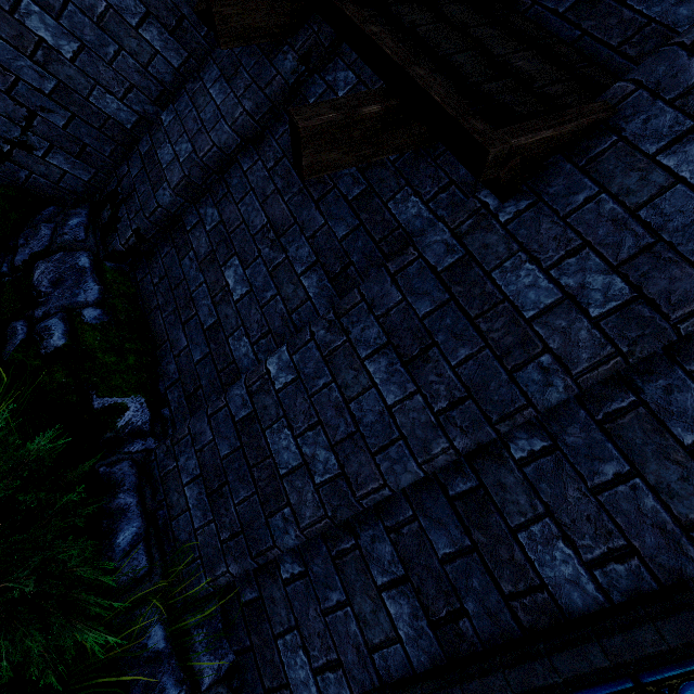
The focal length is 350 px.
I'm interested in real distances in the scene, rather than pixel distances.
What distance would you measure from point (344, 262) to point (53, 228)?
122 inches

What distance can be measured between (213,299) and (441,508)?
2223 mm

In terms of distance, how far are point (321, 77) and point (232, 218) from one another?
1281mm

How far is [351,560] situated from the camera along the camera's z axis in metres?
1.88

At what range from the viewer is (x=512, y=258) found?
158 cm

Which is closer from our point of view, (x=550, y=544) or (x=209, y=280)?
(x=550, y=544)

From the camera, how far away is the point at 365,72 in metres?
2.48

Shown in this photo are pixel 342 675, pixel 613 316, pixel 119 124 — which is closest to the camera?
pixel 613 316

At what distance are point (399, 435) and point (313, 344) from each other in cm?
71

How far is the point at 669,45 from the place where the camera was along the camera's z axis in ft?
4.82

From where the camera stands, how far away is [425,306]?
1.73 meters

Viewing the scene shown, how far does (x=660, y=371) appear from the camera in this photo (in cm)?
143

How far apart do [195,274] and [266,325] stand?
973 mm

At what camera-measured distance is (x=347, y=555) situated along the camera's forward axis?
74.8 inches

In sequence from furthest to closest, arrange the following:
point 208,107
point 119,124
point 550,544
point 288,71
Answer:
1. point 119,124
2. point 208,107
3. point 288,71
4. point 550,544

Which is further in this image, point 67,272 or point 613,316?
point 67,272

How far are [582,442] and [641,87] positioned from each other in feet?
5.02

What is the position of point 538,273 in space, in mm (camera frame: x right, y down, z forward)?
(837, -320, 1518)

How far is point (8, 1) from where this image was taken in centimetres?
250

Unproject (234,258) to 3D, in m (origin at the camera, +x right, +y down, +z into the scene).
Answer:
(-0.89, -0.70, 2.77)

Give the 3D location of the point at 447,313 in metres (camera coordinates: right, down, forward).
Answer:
(0.48, -0.16, 1.67)

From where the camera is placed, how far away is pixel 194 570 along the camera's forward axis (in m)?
2.08

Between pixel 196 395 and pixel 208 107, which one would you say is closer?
pixel 196 395
